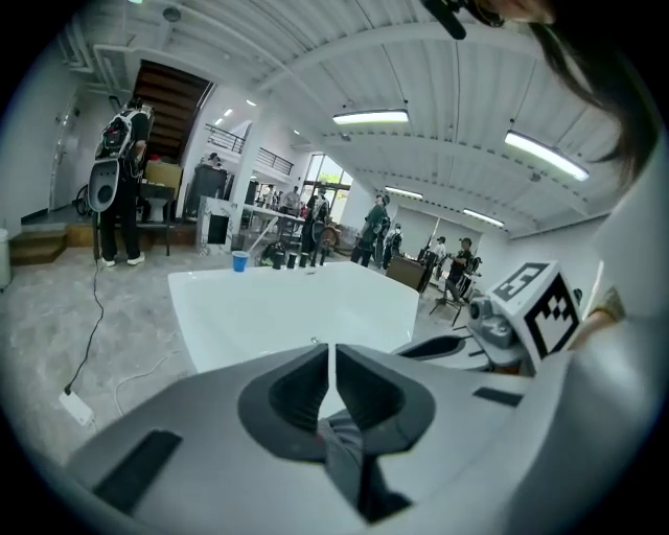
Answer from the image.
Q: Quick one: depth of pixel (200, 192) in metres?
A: 1.97
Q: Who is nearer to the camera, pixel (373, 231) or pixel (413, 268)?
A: pixel (413, 268)
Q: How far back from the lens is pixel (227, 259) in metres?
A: 1.98
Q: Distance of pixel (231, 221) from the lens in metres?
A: 2.00
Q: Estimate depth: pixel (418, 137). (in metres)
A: 2.02
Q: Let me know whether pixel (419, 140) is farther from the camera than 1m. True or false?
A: True.
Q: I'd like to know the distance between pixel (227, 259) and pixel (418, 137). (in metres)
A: 3.61
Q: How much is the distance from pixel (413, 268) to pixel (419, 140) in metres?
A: 2.20
